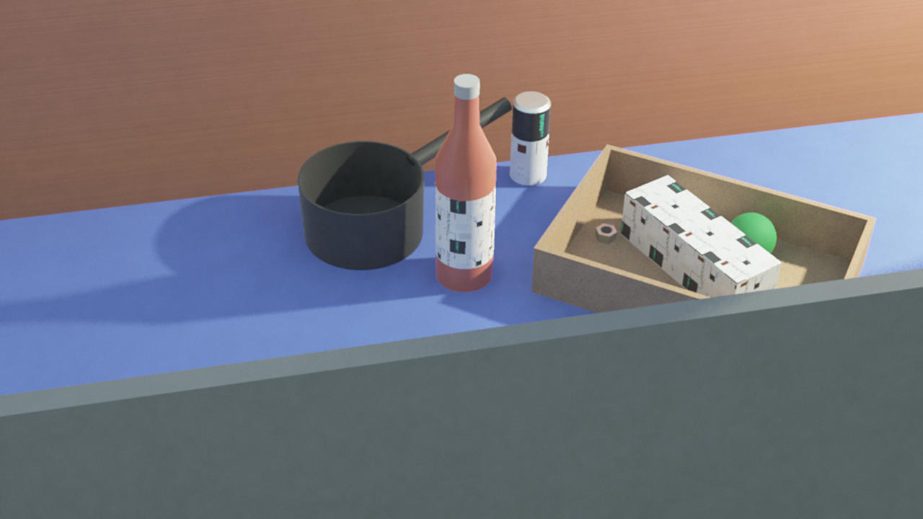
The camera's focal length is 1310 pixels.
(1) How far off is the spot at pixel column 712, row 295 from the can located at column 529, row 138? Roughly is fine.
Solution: 0.4 meters
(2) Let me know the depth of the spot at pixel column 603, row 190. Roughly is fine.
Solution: 1.9 meters
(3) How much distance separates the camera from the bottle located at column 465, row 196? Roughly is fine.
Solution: 1.6 meters
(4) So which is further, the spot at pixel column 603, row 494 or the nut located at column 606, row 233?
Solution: The nut located at column 606, row 233
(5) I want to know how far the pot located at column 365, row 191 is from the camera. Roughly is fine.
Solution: 1.9 meters
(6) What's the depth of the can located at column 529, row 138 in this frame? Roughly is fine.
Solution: 1.8 meters
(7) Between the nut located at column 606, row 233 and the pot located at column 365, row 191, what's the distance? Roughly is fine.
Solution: 0.3 meters
